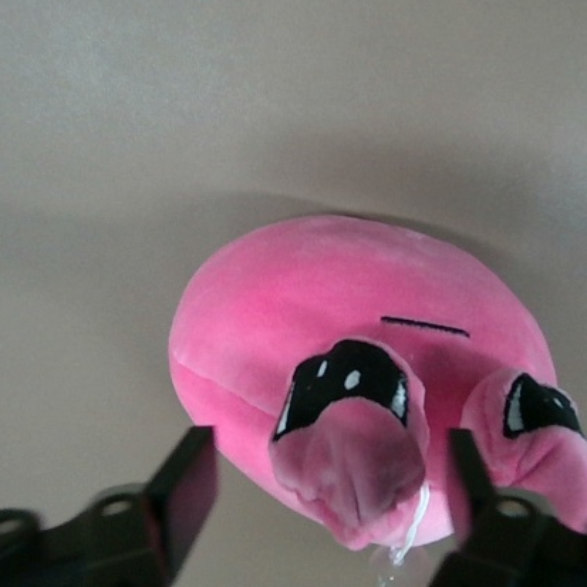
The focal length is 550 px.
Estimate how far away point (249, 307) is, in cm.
21.4
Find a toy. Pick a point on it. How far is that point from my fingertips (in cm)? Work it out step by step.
Where the fingertips would meet: pixel (329, 471), depth: about 16.4 cm
Toy: pixel (336, 341), depth: about 18.7 cm
Ahead = object depth - fingertip depth = 18.7 - 16.4 = 2.3 cm
Right of the fingertips: about 0.1 cm
Down from the fingertips: about -3.6 cm
Straight-line distance = sqrt(ahead^2 + right^2 + down^2) = sqrt(2.3^2 + 0.1^2 + (-3.6)^2) = 4.3 cm
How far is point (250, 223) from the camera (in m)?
0.313
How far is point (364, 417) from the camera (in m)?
0.153
